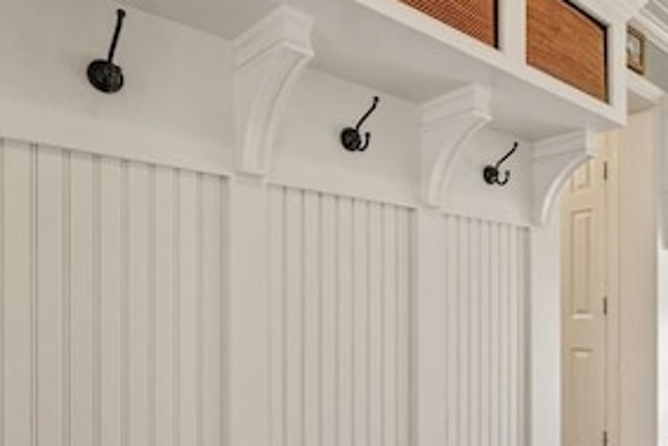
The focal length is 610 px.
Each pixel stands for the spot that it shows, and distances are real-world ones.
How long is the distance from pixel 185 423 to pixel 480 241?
1054 millimetres

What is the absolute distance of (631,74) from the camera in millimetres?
2743

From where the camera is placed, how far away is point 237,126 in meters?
1.48

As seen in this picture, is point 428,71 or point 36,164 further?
point 428,71

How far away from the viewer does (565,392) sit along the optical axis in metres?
3.11

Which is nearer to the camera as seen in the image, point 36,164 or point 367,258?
point 36,164

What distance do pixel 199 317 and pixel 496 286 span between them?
1.00 m

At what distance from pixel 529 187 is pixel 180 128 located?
1.20 metres

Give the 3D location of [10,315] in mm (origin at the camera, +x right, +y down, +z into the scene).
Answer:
(-555, 179, 1229)

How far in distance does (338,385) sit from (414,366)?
0.82ft

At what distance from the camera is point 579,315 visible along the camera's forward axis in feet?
10.1

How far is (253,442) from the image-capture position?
55.1 inches

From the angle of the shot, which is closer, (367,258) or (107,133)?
(107,133)

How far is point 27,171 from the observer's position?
1.27m

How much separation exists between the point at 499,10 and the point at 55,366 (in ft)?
4.19

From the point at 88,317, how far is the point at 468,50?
0.99 meters

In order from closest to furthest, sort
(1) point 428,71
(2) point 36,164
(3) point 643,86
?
1. (2) point 36,164
2. (1) point 428,71
3. (3) point 643,86

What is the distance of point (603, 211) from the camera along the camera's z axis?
307 cm

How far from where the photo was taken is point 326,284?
5.24 feet

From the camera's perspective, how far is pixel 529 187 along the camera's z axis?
2.09m

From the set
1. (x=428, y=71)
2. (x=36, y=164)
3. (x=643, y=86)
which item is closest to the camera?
(x=36, y=164)

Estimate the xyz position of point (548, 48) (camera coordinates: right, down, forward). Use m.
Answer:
(0.61, -0.48, 1.70)

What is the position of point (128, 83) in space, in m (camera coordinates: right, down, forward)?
(-0.38, -0.26, 1.39)
